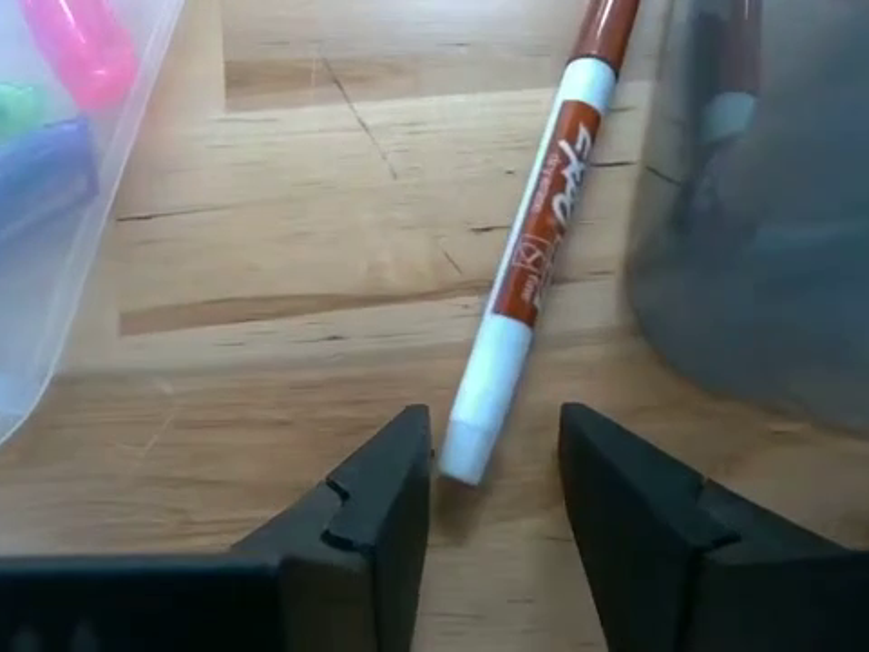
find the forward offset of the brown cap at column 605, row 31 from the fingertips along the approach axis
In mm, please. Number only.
51

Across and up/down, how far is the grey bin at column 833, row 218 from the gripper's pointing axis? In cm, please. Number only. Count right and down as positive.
[7.6, -3.3]

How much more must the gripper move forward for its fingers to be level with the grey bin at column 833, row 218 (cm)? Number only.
3.3

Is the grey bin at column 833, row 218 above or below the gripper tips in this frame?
above

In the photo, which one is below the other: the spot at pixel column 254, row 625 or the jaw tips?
the spot at pixel column 254, row 625

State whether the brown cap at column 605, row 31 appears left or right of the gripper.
right

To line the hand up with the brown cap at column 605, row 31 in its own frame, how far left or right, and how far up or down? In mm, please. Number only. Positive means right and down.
[26, -72]

